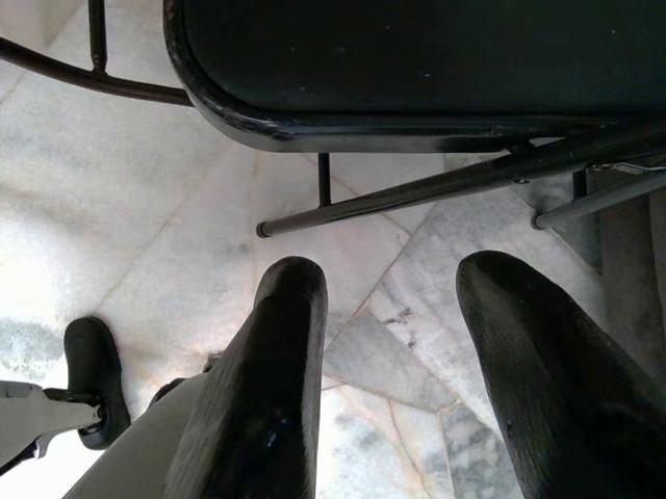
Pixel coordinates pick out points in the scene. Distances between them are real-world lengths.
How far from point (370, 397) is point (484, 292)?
24.44 inches

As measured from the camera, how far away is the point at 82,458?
0.639 meters

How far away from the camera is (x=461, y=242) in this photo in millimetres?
682

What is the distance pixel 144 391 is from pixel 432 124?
60.4 centimetres

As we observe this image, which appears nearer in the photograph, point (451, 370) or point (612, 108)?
point (612, 108)

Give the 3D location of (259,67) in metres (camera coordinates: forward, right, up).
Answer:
(0.238, -0.043, 0.101)

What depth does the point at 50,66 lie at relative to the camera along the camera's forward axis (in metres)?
0.470

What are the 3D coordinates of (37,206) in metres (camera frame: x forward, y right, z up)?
(0.636, -0.452, 0.059)

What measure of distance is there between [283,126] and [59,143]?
55.6cm

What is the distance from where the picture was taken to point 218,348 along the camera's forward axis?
2.125 feet

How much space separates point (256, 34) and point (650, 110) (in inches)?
9.23

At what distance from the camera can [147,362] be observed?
2.107 ft

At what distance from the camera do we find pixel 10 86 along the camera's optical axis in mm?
627

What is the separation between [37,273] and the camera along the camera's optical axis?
0.639 meters

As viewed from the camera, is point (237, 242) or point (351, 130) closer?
point (351, 130)

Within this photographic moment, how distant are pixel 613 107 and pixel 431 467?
60.3cm

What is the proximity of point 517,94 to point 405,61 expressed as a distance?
0.226ft

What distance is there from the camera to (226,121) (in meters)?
0.252

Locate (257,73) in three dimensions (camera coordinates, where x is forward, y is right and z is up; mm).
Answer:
(238, -44, 98)

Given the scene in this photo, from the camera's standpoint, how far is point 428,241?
0.678 metres
